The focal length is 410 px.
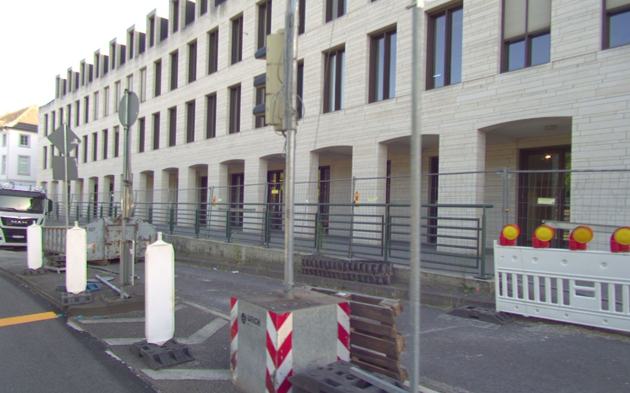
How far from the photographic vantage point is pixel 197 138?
24444 millimetres

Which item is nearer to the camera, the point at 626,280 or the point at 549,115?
the point at 626,280

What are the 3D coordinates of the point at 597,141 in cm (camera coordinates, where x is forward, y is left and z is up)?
(1023, -671, 128)

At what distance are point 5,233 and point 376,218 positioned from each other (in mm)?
18587

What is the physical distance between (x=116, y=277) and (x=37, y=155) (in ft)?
155

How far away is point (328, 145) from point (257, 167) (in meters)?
4.82

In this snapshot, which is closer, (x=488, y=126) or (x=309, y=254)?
(x=309, y=254)

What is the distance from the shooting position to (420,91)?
2400 mm

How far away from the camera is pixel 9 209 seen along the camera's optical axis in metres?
20.1

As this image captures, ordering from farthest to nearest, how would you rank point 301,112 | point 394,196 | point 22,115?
point 22,115, point 394,196, point 301,112

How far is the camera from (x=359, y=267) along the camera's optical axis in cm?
820

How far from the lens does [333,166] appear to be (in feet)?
67.2

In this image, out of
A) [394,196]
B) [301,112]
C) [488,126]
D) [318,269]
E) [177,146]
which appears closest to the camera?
[301,112]

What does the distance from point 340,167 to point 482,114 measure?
8.59 metres

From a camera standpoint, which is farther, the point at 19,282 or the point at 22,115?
the point at 22,115

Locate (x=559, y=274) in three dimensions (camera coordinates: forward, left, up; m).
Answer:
(5.42, -3.10, -0.97)

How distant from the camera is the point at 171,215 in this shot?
15.6m

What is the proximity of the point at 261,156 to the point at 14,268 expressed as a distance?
11.3 meters

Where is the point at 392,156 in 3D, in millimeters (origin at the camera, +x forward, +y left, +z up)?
(17952, -3305, 1679)

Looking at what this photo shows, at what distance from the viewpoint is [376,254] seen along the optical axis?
11.9 metres

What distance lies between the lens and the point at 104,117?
3564 cm

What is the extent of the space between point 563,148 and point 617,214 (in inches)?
172

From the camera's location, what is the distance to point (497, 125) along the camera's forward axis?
12173mm
